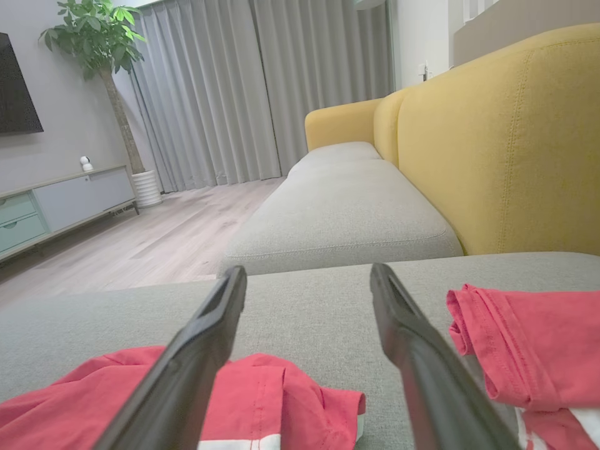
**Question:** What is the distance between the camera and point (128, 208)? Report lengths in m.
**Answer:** Around 3.33 metres.

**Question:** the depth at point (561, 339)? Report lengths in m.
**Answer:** Around 0.22 metres.

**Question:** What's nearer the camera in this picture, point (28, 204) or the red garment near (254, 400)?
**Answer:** The red garment near (254, 400).

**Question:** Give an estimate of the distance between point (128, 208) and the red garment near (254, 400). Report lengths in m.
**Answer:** Around 3.63 metres.

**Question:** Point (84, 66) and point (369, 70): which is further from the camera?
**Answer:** Point (369, 70).

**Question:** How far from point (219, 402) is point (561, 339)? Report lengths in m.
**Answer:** Around 0.25 metres.

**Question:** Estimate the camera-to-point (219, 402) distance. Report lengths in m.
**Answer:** Around 0.20 metres.

